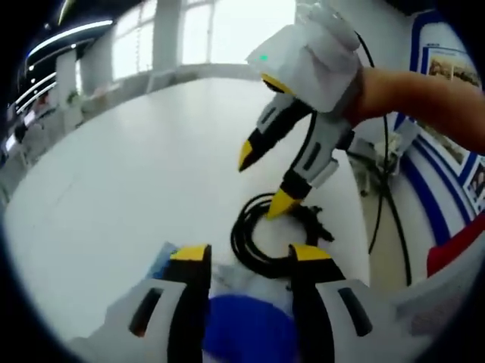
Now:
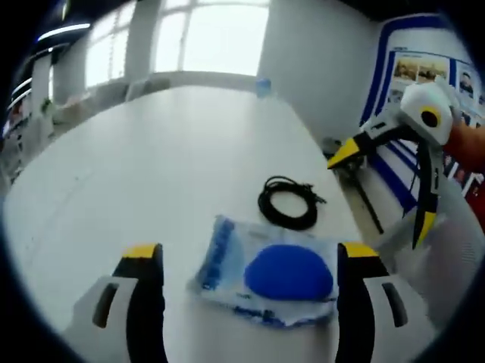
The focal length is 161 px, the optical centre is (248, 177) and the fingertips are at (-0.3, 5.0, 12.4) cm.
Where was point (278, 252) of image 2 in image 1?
[232, 304]
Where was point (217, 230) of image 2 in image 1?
[159, 262]
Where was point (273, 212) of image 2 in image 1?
[243, 251]
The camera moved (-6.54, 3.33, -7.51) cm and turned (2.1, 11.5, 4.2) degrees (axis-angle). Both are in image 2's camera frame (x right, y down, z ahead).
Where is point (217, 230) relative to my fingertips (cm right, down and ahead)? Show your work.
Match in image 1: (159, 262)
Lens distortion: too large to triangulate
Depth by eye ≈ 17.3 cm
Right of the camera ≈ -3.6 cm
Down from the camera ≈ 6.0 cm
Offset = (right, down, depth) - fingertips = (-3.6, 6.0, 17.3) - (-0.3, 5.0, 12.4) = (-3.3, 1.0, 4.9) cm
Between the fingers? no
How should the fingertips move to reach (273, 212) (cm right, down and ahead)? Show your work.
Match in image 1: (243, 251)
Lens distortion: small
Corrected for the turn = (243, 251) rotated by (-2.1, -11.5, -4.2) degrees = (216, 262)
Disparity in x = 216 - 273 = -57 px
Pixels from centre = 216 - 248 = -32 px
Depth = (focal length * move right - pixels from centre * move ahead) / disparity = (161 * (-6.54) - (-32) * (-7.51)) / (-57) = (-1052.94 - 240.32) / (-57) = -1293.26 / (-57) = 22.7 cm
Right of the camera ≈ 3.5 cm
Down from the camera ≈ 5.1 cm
Offset = (right, down, depth) - fingertips = (3.5, 5.1, 22.7) - (-0.3, 5.0, 12.4) = (3.8, 0.1, 10.3) cm
Between the fingers? no
